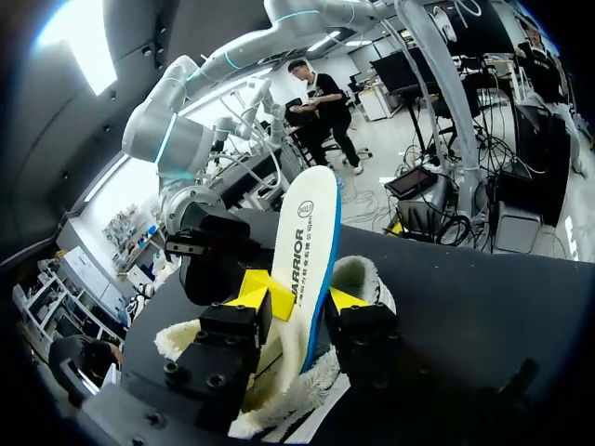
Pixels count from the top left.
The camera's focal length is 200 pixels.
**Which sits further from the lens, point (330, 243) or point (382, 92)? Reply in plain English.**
Of point (382, 92) and point (330, 243), the camera is farther from point (382, 92).

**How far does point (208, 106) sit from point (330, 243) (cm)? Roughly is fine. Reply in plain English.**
Point (208, 106) lies at a distance from point (330, 243) of about 526 centimeters.

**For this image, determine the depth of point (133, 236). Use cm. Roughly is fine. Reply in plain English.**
From where the picture was taken, point (133, 236) is about 335 centimeters away.

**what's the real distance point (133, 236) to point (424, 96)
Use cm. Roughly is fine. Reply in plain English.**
From point (133, 236) to point (424, 96) it is 528 centimeters.

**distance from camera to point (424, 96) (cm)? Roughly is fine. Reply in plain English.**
The distance between the camera and point (424, 96) comes out to 63 centimeters.

